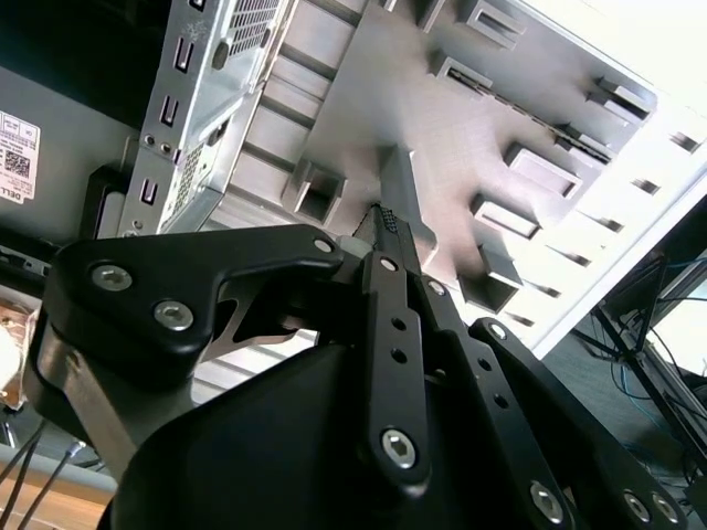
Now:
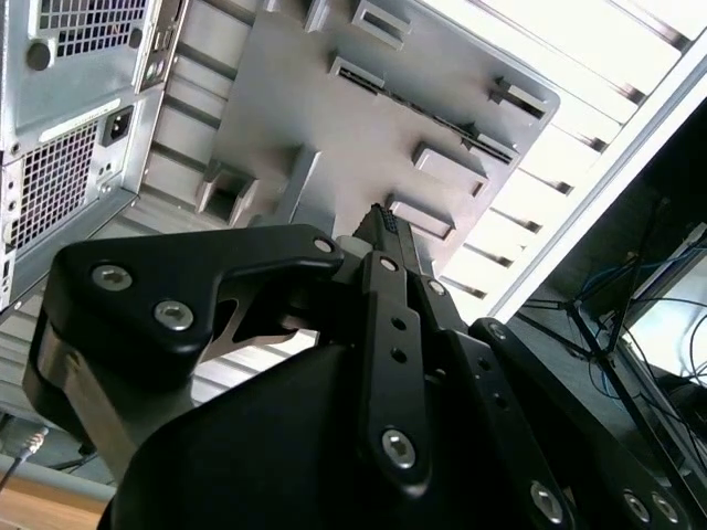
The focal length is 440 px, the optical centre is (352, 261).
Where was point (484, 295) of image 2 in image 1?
[558, 294]
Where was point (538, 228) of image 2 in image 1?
[620, 227]
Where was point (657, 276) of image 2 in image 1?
[685, 276]
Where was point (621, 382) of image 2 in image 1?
[650, 381]
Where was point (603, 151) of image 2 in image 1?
[694, 151]
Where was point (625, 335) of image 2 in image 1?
[649, 334]
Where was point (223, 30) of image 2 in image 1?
[326, 30]
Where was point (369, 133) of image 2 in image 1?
[464, 133]
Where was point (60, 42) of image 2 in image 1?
[234, 41]
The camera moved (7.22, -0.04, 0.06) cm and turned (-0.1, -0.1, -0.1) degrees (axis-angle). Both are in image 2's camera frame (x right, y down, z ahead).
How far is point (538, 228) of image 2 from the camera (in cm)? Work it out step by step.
Match in image 1: (620, 227)
Lens distortion: small
Corrected for the turn = (620, 227) rotated by (0.1, 0.1, 0.1) degrees = (621, 227)
Parallax in x = 621 - 538 = 83 px
Pixels from centre = 621 - 352 = 269 px
Depth = (focal length × move right - pixels from centre × move ahead) / parallax = (440 × 7.22 - 269 × 0.06) / 83 = (3176.8 - 16.14) / 83 = 3160.66 / 83 = 38.1 cm
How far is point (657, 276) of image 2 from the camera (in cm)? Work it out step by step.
Match in image 1: (685, 276)
Lens distortion: small
Corrected for the turn = (685, 276) rotated by (0.1, 0.1, 0.1) degrees = (686, 276)
Parallax in x = 686 - 657 = 29 px
Pixels from centre = 686 - 352 = 334 px
Depth = (focal length × move right - pixels from centre × move ahead) / parallax = (440 × 7.22 - 334 × 0.06) / 29 = (3176.8 - 20.04) / 29 = 3156.76 / 29 = 108.9 cm
